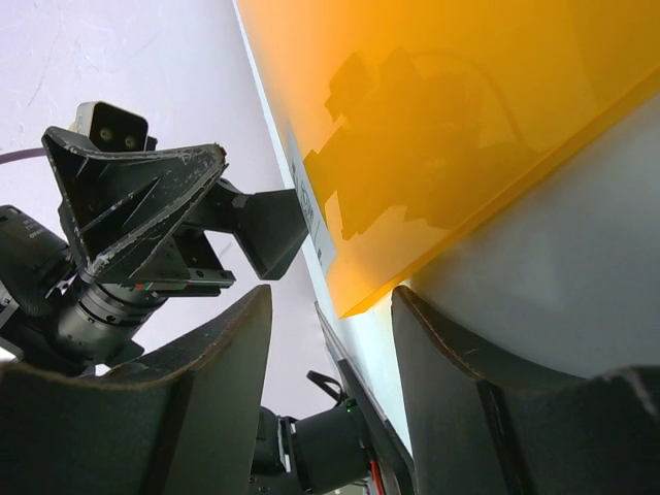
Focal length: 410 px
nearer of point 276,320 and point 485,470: point 485,470
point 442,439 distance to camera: 0.08 m
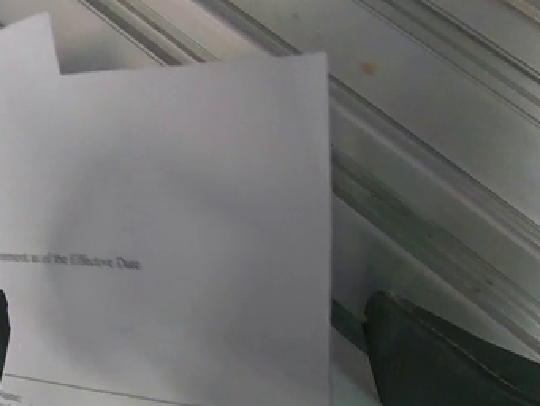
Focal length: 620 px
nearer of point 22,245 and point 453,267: point 453,267
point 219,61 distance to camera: 0.15 m
